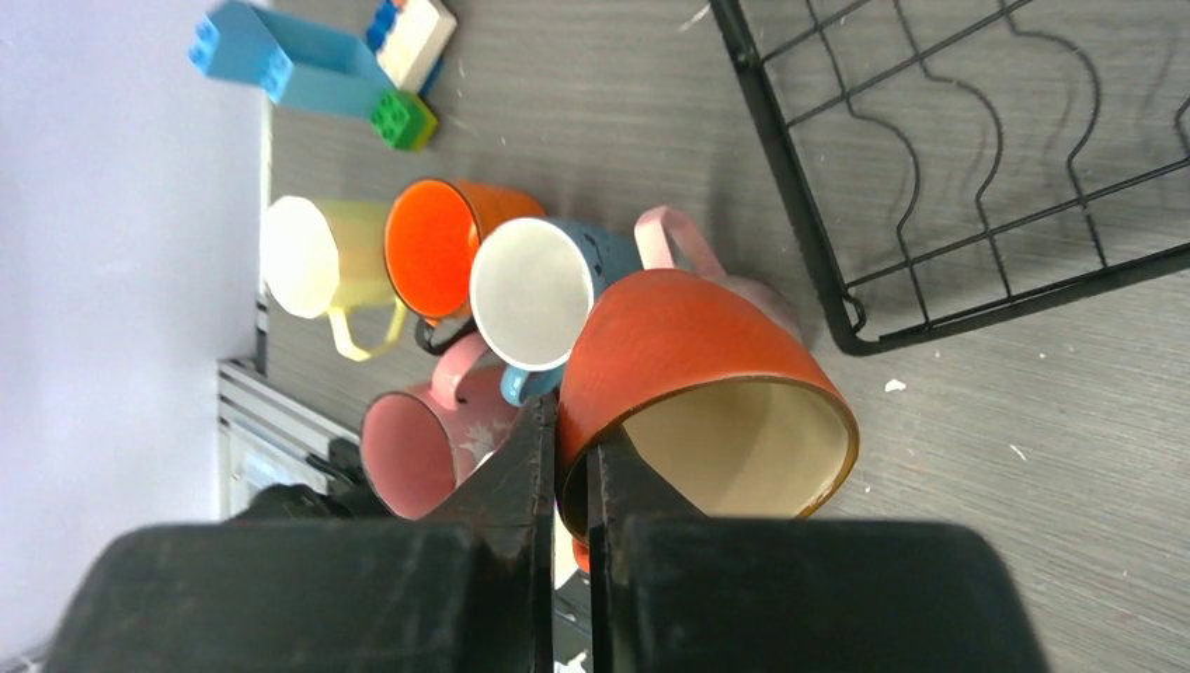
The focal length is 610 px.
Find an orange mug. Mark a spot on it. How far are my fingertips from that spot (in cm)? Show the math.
Where the fingertips would meet: pixel (575, 417), depth ≈ 14.9 cm
Orange mug: pixel (692, 372), depth ≈ 11.0 cm
Forward = object depth − fingertip depth = 11.0 − 14.9 = -3.9 cm
Right of the fingertips ≈ 2.2 cm
Down from the fingertips ≈ -1.3 cm
Total distance = √(forward² + right² + down²) = √((-3.9)² + 2.2² + (-1.3)²) = 4.7 cm
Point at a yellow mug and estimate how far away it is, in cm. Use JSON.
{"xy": [324, 272], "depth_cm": 40.0}
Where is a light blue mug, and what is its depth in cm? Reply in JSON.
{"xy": [547, 265], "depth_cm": 33.6}
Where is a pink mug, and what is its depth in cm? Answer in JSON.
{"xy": [435, 426], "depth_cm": 38.5}
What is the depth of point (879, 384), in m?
0.338
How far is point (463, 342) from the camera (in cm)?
36.2
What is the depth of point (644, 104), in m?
0.382
